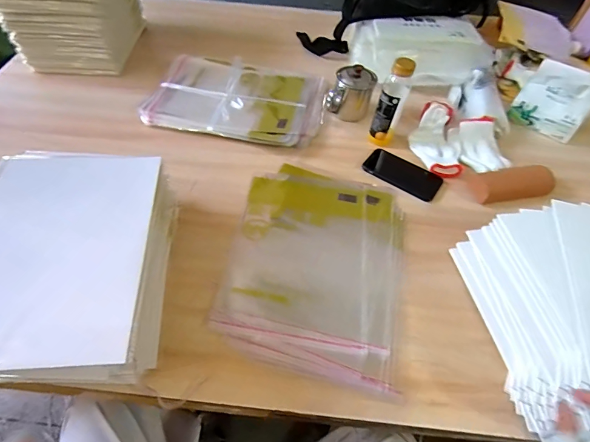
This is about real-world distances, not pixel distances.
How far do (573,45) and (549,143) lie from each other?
0.379 metres

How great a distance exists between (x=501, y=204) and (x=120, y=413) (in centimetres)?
75.7

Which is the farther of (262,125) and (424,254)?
(262,125)

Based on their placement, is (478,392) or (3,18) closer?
(478,392)

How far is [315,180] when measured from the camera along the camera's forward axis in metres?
0.705

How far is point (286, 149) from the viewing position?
74.0cm

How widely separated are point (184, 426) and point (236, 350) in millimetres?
254

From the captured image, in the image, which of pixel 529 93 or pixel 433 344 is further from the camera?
pixel 529 93

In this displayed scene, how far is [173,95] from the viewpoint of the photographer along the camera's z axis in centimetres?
80.1

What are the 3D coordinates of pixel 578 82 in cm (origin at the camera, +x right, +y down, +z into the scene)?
(58.2, -28.7, 78.5)

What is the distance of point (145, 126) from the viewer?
74.0 centimetres

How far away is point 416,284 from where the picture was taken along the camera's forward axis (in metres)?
0.582

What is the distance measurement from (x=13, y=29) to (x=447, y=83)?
0.965 m

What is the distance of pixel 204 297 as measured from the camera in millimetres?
527

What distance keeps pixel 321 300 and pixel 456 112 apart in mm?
569

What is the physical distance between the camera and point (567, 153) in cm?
82.9

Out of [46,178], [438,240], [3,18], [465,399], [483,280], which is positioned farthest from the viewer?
[3,18]

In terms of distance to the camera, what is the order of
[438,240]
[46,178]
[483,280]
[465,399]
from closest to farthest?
[46,178], [465,399], [483,280], [438,240]

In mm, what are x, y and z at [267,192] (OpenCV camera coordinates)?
(-54, -53, 676)

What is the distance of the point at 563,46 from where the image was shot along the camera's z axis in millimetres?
993

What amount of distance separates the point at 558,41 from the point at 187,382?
47.32 inches

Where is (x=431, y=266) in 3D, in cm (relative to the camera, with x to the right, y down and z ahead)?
(22.2, 7.4, 60.9)

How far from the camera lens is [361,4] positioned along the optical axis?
0.926 meters
